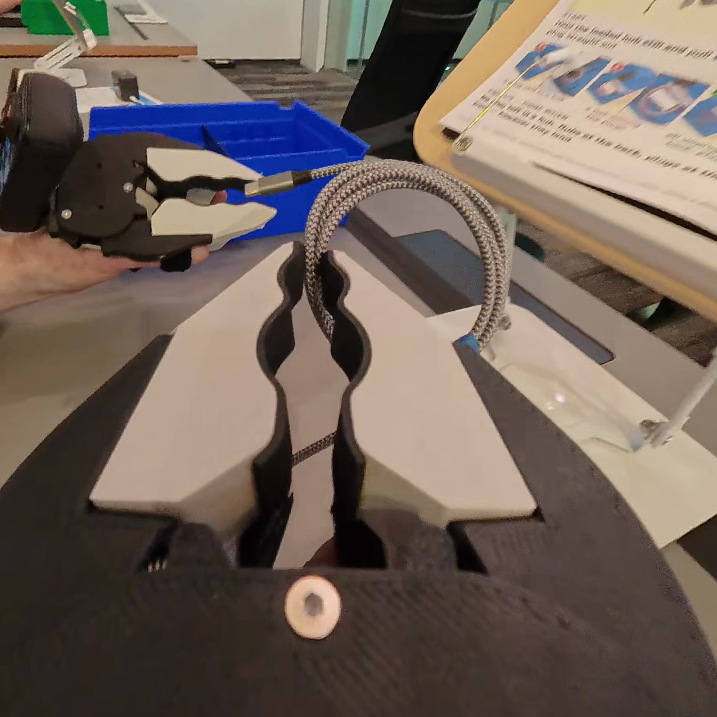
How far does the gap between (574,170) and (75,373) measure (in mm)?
363

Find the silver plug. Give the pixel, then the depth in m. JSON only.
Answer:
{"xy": [273, 184], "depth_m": 0.326}

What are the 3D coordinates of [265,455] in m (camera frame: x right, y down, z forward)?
(-0.015, 0.014, 0.072)

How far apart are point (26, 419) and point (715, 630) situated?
0.423m

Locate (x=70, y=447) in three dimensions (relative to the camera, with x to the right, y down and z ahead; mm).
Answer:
(-46, 14, 70)

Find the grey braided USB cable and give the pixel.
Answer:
(452, 192)

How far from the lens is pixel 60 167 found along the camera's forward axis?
0.214m

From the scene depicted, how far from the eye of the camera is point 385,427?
0.079m

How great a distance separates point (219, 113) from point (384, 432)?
2.059 ft

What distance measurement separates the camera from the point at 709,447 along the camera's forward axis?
1.239ft

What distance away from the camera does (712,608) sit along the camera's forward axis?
11.44 inches

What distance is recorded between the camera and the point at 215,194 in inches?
13.10

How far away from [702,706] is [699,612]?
0.952 ft

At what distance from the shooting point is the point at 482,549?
6.5 centimetres

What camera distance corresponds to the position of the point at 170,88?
114.2 cm

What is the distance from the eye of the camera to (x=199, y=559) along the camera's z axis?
5.9 cm
